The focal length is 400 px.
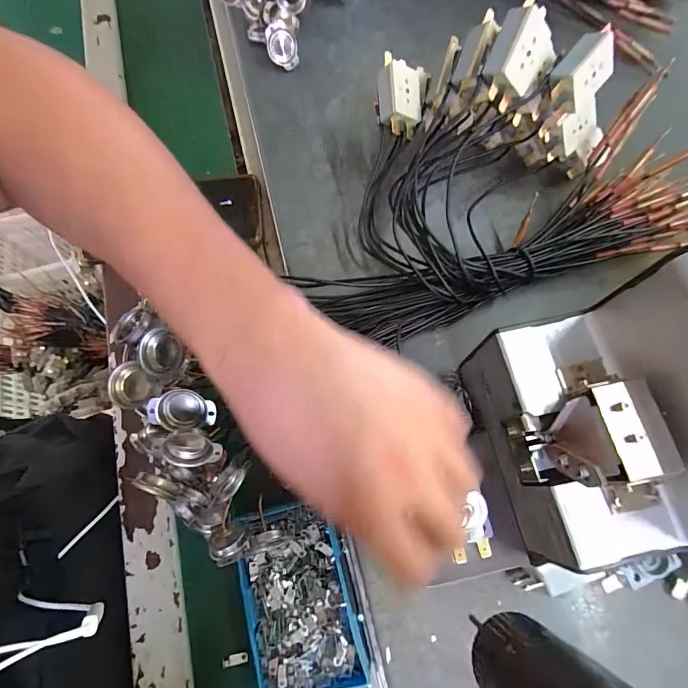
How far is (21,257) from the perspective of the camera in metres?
0.94

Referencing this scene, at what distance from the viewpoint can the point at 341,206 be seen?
13.67 inches

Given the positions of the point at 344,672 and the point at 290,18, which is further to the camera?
the point at 290,18

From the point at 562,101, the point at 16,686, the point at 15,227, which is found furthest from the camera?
the point at 15,227

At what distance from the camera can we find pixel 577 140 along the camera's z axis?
31.5 centimetres

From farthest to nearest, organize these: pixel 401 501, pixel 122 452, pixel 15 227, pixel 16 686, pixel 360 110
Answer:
1. pixel 15 227
2. pixel 360 110
3. pixel 122 452
4. pixel 16 686
5. pixel 401 501

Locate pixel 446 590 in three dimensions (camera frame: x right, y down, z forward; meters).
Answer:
(0.064, 0.155, 0.250)

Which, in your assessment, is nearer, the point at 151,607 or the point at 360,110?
the point at 151,607

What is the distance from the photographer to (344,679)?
0.829 ft

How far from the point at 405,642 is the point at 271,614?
0.09m

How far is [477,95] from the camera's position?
0.884 feet

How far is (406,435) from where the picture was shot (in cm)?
16.9

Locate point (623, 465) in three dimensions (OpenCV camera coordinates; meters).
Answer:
(0.126, 0.055, 0.182)

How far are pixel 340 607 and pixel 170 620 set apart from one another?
0.398ft

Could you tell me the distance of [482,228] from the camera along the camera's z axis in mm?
340

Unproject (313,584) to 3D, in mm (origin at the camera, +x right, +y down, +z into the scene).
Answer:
(-21, 168, 275)

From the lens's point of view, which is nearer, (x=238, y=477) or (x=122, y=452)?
(x=238, y=477)

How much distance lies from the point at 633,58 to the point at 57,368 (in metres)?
1.01

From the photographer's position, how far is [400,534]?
17.2 centimetres

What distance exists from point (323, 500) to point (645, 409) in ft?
0.67

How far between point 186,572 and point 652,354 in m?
0.33

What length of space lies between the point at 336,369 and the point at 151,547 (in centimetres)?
23.1

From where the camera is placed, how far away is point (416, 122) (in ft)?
1.00
